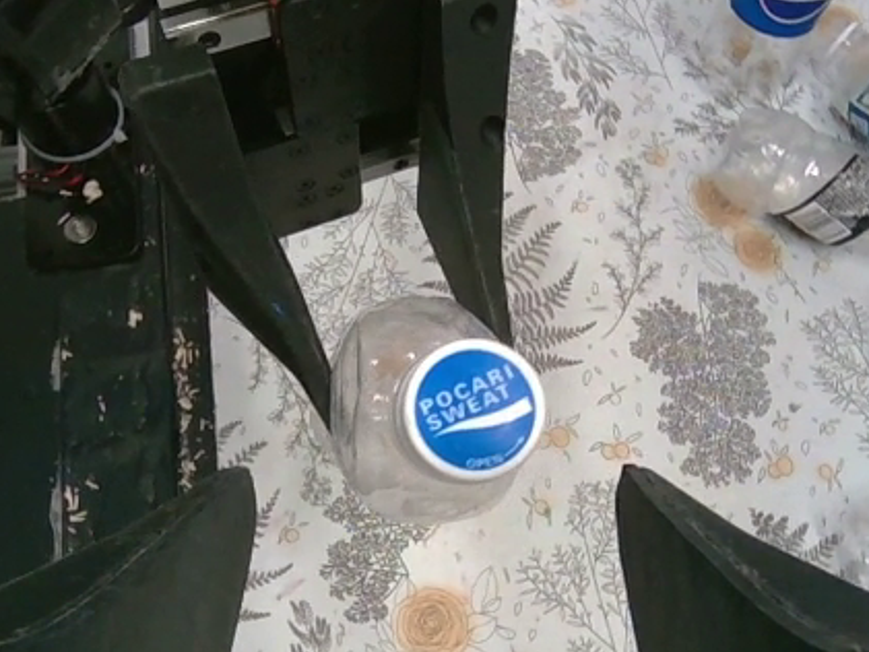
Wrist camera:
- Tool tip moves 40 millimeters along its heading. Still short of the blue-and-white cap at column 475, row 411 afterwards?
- No
